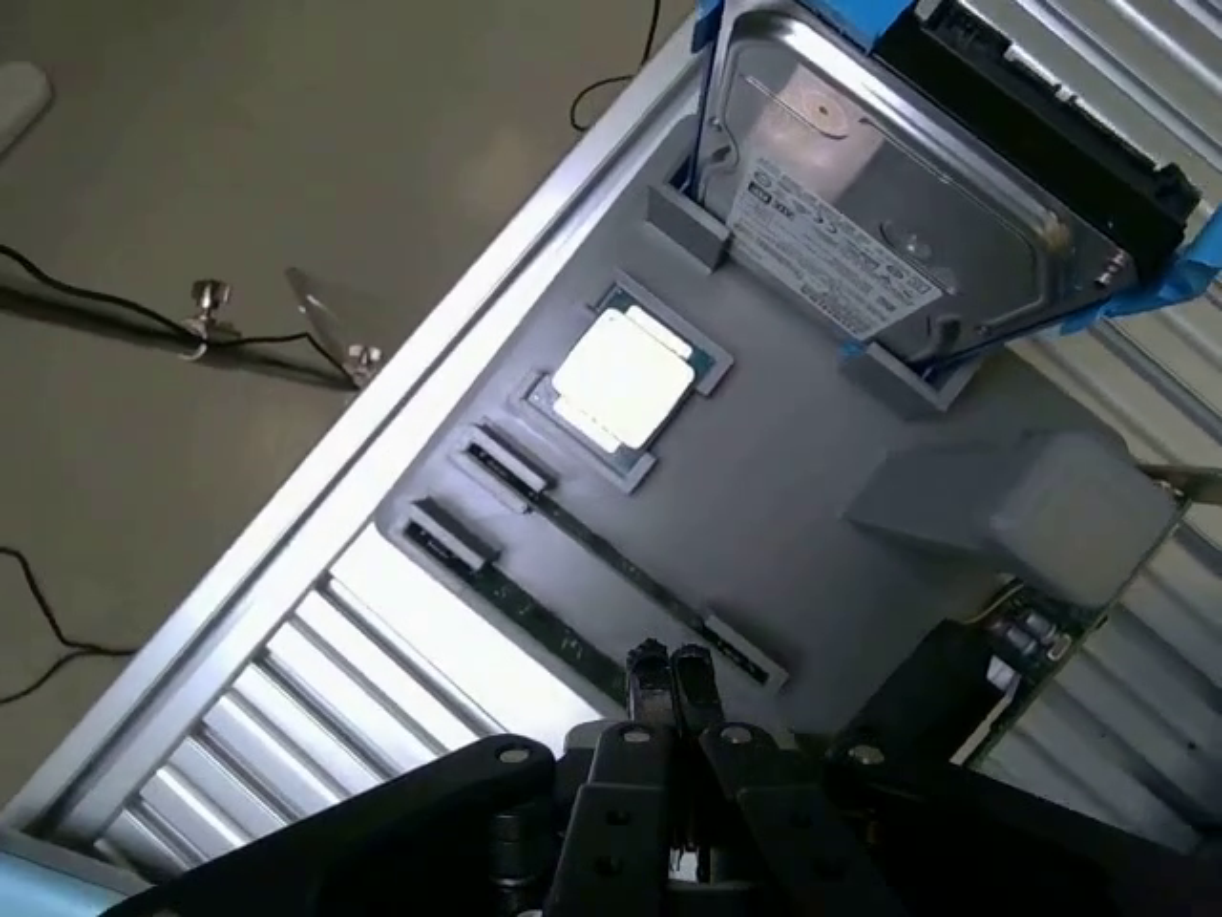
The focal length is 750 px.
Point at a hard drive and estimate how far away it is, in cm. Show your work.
Position in the image: (927, 237)
Endpoints: (728, 41), (1080, 308)
Apparent size = sqrt((1080 - 728)^2 + (308 - 41)^2) = 442 px
Physical size ≈ 9.6 cm
Depth = focal length * physical size / apparent size = 750 * 9.6 / 442 = 16.3 cm
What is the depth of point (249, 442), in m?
1.203
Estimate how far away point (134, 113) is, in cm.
122.5
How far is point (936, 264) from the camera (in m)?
0.182
